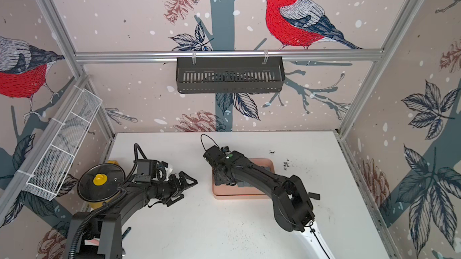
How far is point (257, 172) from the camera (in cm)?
70.3
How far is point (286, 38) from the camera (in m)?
0.927
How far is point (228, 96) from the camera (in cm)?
112.4
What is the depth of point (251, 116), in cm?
122.3
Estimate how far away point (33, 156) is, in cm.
69.0
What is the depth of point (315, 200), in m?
0.981
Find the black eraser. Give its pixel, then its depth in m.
(313, 195), 1.002 m
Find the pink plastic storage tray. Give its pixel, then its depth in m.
(229, 191), 1.002 m
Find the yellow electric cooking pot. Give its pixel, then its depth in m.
(98, 183), 0.885 m
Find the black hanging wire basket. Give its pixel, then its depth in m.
(203, 77), 1.076 m
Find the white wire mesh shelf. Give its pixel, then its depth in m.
(48, 178), 0.802 m
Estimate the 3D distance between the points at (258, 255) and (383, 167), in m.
0.620
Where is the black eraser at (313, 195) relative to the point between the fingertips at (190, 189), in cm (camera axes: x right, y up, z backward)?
49.9, -3.9, -9.7
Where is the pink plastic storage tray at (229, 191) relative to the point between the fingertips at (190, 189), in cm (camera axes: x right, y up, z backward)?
15.5, -2.3, -9.7
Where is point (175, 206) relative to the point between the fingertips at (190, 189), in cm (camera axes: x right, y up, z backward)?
-5.2, -6.1, 1.3
